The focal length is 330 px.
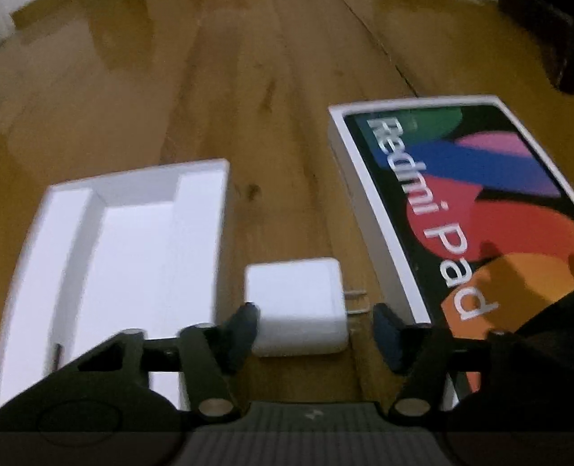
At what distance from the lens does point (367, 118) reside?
9.61 inches

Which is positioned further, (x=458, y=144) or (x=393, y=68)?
(x=393, y=68)

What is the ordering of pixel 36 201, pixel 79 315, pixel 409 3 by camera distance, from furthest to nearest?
1. pixel 409 3
2. pixel 36 201
3. pixel 79 315

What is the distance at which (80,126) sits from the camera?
13.91 inches

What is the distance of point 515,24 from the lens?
0.507m

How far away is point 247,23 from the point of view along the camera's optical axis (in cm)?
47.7

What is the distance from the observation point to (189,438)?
0.052 metres

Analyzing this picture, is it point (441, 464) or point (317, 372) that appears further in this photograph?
point (317, 372)

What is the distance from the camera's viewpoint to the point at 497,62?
1.265 ft

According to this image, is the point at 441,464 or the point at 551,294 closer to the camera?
the point at 441,464

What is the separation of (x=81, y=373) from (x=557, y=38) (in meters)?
0.807

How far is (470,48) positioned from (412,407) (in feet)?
1.786

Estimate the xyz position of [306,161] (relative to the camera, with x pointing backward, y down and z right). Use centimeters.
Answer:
(-27.9, -6.0, 1.6)

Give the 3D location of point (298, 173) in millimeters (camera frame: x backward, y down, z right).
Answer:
(-272, -49, 9)

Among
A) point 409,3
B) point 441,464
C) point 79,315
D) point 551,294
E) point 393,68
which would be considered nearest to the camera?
point 441,464

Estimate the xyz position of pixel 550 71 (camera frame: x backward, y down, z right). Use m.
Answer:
(-0.381, -0.274, 0.433)

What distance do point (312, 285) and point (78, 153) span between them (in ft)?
1.026

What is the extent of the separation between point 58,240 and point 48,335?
0.075m

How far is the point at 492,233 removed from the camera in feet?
0.584

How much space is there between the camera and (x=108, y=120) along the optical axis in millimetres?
349

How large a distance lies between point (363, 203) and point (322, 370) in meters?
0.108

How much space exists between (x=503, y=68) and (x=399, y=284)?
426mm

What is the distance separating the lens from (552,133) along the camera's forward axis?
29.1 cm
